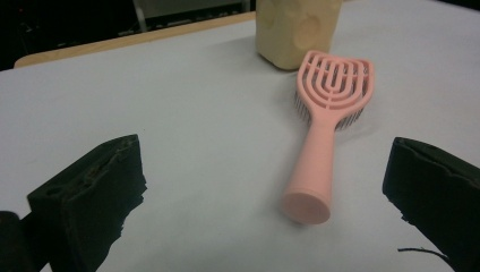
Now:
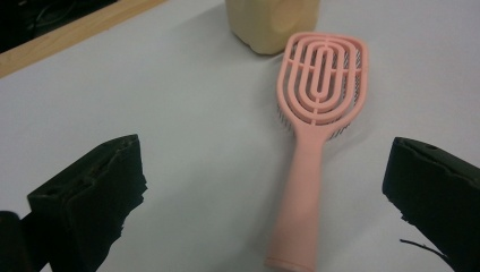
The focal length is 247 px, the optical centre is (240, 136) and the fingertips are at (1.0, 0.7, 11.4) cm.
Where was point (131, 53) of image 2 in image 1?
[167, 59]
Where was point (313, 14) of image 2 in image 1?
[327, 41]
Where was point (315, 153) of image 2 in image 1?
[329, 128]
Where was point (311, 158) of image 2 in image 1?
[326, 130]
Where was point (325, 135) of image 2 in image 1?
[338, 117]
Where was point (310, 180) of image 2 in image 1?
[325, 143]
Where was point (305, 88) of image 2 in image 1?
[320, 84]
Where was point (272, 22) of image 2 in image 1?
[294, 37]
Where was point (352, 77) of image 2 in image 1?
[361, 80]
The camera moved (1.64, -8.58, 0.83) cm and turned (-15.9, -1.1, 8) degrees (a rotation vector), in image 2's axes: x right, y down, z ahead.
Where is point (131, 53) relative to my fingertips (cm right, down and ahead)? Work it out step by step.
Match in image 1: (167, 59)
Lens distortion: small
With the camera's turn undone = (167, 59) rotated by (15.9, 1.1, -8) degrees = (146, -12)
Parallax in y = -12 - 53 = -65 px
Pixels from centre = -12 - 136 = -148 px
Depth = (focal length * move down - pixels from centre * move ahead) / parallax = (247 * (-8.58) - (-148) * 0.83) / (-65) = (-2119.26 - (-122.84)) / (-65) = -1996.42 / (-65) = 30.7 cm
Right of the camera = (x - centre x) * depth / focal length = (131 - 240) * 30.7 / 247 = -13.5 cm
Down from the camera = (y - centre y) * depth / focal length = (53 - 136) * 30.7 / 247 = -10.3 cm
From the fingertips = (right, down, depth) - fingertips = (-13.5, -10.3, 30.7) - (1.0, 0.7, 11.4) = (-14.5, -11.0, 19.3) cm
Is that point where the fingertips would close? no
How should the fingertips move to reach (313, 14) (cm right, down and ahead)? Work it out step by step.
Match in image 1: (327, 41)
Lens distortion: small
With the camera's turn undone = (327, 41) rotated by (15.9, 1.1, -8) degrees = (326, -65)
Parallax in y = -65 - 14 = -79 px
Pixels from centre = -65 - 136 = -201 px
Depth = (focal length * move down - pixels from centre * move ahead) / parallax = (247 * (-8.58) - (-201) * 0.83) / (-79) = (-2119.26 - (-166.83)) / (-79) = -1952.43 / (-79) = 24.7 cm
Right of the camera = (x - centre x) * depth / focal length = (313 - 240) * 24.7 / 247 = 7.3 cm
Down from the camera = (y - centre y) * depth / focal length = (14 - 136) * 24.7 / 247 = -12.2 cm
From the fingertips = (right, down, depth) - fingertips = (7.3, -12.2, 24.7) - (1.0, 0.7, 11.4) = (6.3, -12.9, 13.3) cm
Is that point where the fingertips would close? no
